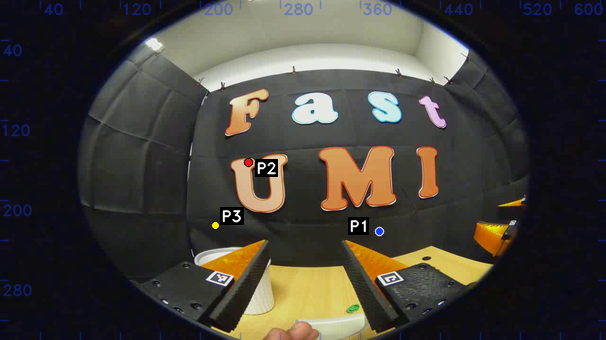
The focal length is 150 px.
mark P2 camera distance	0.628 m.
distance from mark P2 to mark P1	0.671 m.
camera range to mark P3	0.615 m.
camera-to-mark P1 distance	0.556 m.
